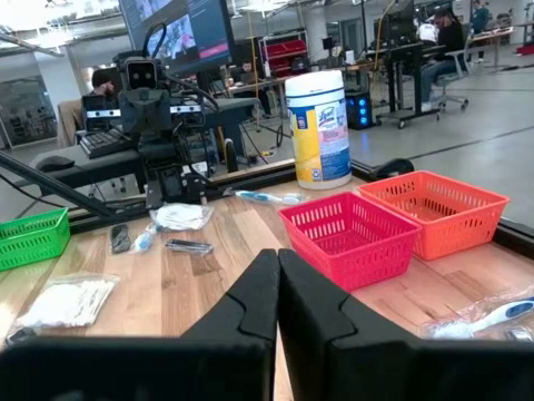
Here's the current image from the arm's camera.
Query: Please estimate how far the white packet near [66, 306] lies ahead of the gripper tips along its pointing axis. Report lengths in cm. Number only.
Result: 26.9
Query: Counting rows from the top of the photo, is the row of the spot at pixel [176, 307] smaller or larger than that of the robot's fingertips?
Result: larger
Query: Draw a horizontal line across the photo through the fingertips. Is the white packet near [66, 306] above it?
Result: no
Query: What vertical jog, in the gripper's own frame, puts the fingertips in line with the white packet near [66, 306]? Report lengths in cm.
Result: 21.7 down
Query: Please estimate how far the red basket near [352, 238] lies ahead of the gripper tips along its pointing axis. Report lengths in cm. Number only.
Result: 35.3
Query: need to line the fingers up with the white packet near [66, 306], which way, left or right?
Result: left
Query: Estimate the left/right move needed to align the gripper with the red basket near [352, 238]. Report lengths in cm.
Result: 13.8 right
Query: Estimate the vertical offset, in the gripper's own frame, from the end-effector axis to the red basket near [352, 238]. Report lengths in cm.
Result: 16.6 down
